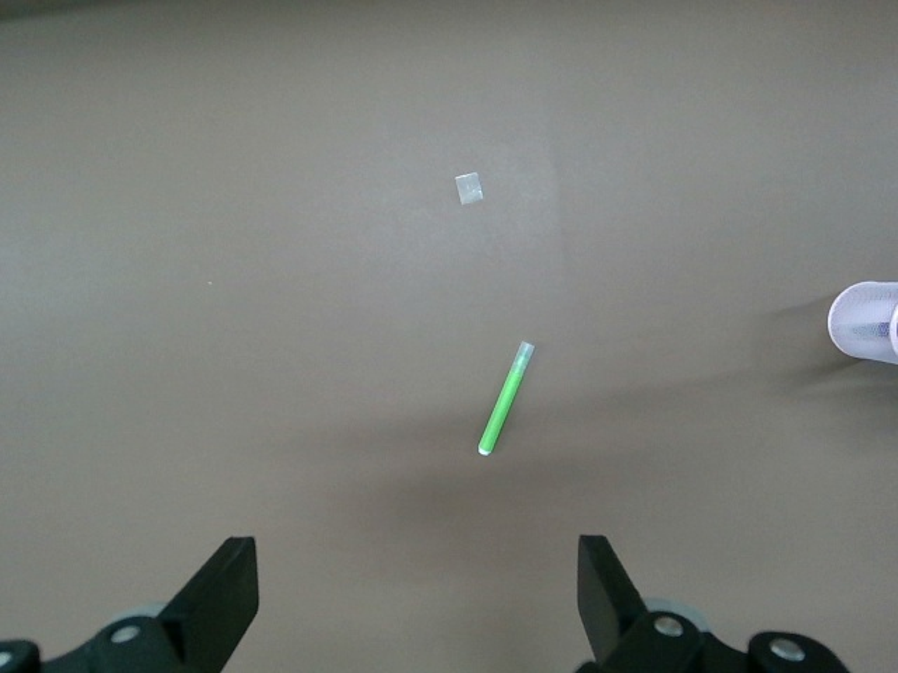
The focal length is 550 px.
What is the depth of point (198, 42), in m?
0.574
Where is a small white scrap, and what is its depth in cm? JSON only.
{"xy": [469, 182], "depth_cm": 57.6}
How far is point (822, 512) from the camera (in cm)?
59.5
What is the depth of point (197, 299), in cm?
60.2
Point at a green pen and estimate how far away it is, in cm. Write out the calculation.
Position in the image: (515, 375)
Edge pixels: (482, 455), (528, 343)
Apparent span = √((528 - 482)² + (455 - 343)²) = 121 px
Real span ≈ 13.2 cm
Depth = focal length × real span / apparent span = 550 × 13.2 / 121 = 60.0 cm
